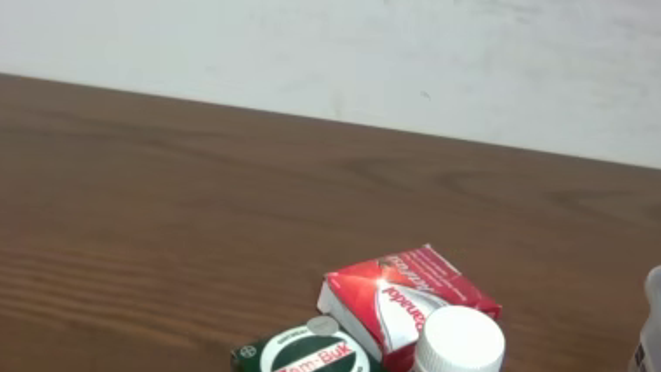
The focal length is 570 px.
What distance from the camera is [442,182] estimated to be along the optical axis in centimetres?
52.7

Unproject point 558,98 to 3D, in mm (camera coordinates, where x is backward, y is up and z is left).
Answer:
(-563, 87, -230)

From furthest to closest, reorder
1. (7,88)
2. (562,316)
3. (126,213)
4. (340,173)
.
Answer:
(7,88), (340,173), (126,213), (562,316)

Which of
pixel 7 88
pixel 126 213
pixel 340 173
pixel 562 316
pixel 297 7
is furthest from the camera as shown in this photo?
pixel 7 88

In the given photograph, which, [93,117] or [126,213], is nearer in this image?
[126,213]

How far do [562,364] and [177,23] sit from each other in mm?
470

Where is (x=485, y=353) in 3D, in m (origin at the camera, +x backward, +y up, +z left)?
(-0.190, -0.058, -0.054)

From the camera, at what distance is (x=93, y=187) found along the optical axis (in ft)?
1.527

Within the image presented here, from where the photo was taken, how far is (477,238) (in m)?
0.451

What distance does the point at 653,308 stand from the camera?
240mm

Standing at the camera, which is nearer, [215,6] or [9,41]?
[215,6]

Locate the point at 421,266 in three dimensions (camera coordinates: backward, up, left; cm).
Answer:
(-34.6, -5.0, -5.7)

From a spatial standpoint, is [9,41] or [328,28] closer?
[328,28]

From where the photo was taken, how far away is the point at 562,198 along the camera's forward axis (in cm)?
52.2

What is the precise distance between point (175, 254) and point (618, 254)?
0.348m

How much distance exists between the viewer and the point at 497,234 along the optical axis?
45.7 cm

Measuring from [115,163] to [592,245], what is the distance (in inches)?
16.18

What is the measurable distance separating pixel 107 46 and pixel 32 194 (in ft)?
0.714

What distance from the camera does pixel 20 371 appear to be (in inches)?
11.78

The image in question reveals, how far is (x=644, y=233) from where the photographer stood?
481mm

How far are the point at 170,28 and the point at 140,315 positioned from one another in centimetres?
34.0

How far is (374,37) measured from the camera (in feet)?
1.841

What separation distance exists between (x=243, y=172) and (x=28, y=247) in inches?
7.15
